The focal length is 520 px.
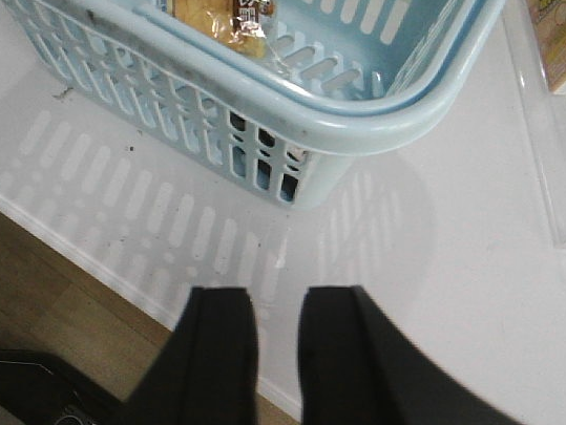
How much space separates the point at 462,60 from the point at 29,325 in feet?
3.625

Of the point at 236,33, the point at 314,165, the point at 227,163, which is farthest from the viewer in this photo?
the point at 236,33

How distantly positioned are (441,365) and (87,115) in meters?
0.325

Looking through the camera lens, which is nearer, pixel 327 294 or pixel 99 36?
pixel 327 294

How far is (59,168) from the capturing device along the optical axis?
0.390 meters

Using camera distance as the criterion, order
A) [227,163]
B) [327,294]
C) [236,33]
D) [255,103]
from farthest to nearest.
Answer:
1. [236,33]
2. [227,163]
3. [255,103]
4. [327,294]

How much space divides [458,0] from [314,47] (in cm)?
19.3

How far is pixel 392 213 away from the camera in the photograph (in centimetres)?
40.8

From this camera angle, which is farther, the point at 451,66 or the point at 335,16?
the point at 335,16

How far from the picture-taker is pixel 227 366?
0.286ft

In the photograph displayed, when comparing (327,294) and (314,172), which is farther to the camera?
(314,172)

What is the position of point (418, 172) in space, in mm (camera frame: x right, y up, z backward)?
(110, 33, -424)

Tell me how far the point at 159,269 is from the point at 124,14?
0.198 meters

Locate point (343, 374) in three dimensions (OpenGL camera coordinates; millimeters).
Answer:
(10, -27, -88)

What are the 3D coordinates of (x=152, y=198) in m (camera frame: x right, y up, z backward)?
(-0.099, 0.010, -0.390)

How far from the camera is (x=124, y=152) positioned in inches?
15.75

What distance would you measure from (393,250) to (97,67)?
0.249 m

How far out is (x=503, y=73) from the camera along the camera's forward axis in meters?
0.470

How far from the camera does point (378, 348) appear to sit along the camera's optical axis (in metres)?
0.088

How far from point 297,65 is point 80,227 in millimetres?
221

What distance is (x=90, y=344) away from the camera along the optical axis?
110.0 centimetres

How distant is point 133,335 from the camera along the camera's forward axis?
1117mm

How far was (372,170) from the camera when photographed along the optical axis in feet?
1.378
